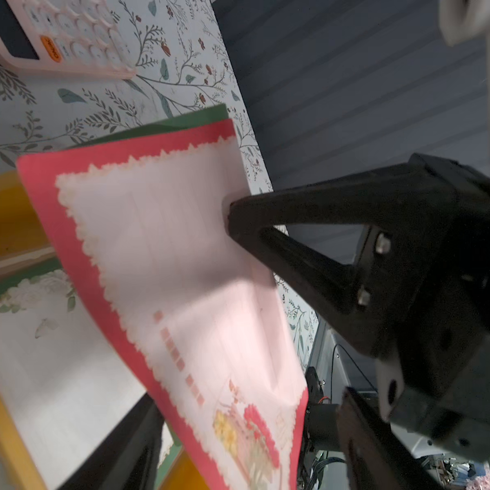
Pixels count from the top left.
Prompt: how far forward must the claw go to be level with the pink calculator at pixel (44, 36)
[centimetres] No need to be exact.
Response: 18 centimetres.

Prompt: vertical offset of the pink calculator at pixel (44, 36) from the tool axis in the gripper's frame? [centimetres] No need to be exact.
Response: Up by 12 centimetres.

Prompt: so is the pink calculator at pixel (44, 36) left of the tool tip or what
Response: Yes.

